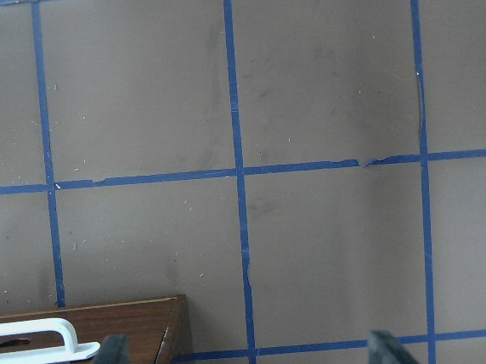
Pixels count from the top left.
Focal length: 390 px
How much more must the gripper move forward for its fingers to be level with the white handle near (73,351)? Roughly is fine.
It's 21 centimeters.
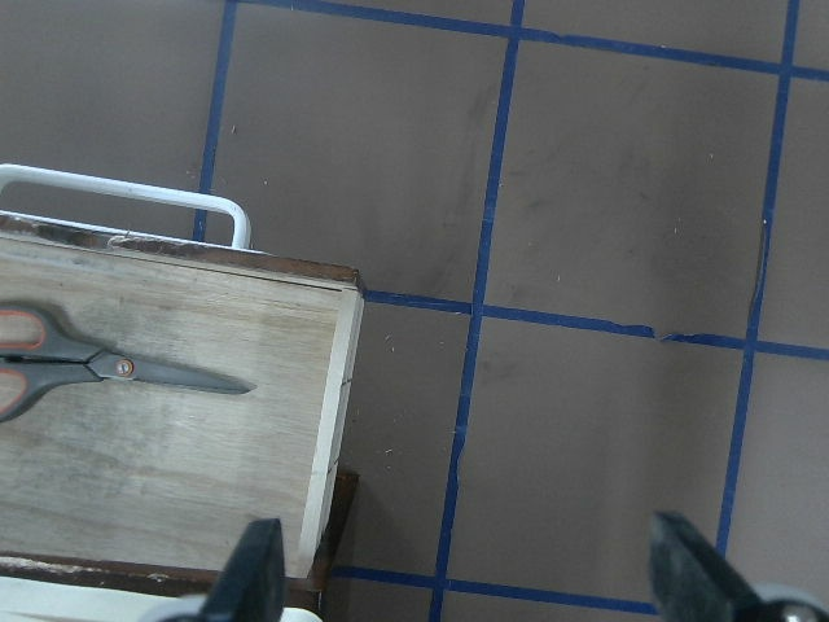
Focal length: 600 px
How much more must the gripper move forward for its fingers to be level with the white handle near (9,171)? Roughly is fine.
It's 23 centimeters.
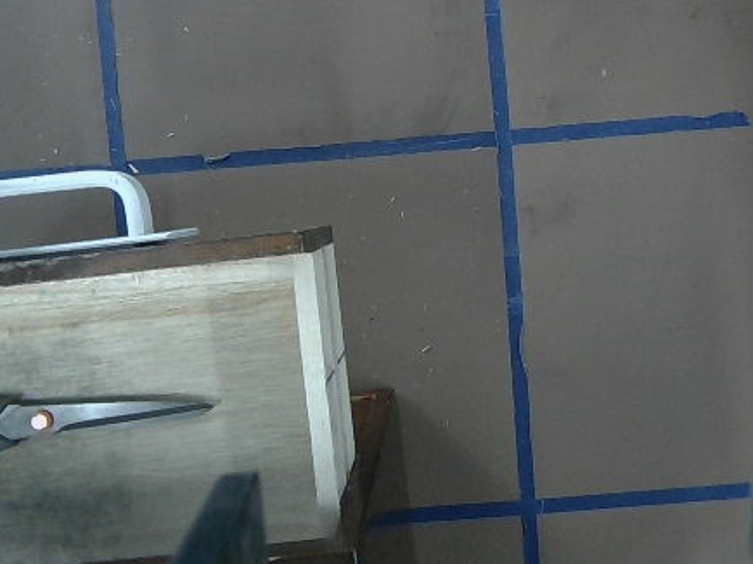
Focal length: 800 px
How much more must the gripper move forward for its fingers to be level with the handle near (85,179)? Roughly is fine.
It's 34 centimeters.
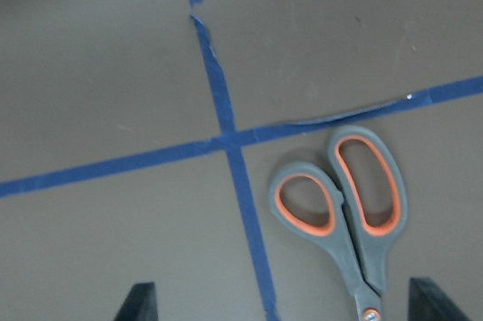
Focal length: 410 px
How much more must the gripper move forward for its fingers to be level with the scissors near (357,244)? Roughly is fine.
It's 9 centimeters.
